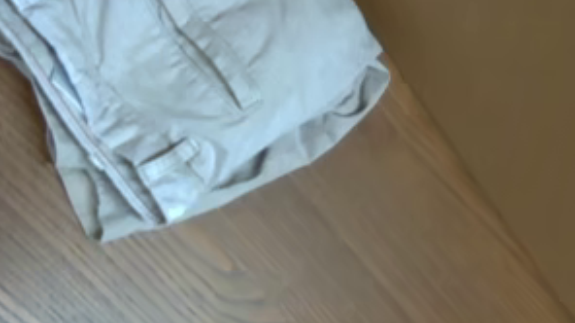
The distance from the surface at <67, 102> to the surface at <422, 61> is 12.3 in.
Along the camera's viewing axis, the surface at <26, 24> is 16.2 in out.
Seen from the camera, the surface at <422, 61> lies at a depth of 22.9 in.
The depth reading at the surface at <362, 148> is 23.0 in.
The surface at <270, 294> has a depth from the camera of 20.4 in.
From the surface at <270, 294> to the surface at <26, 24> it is 10.4 in.
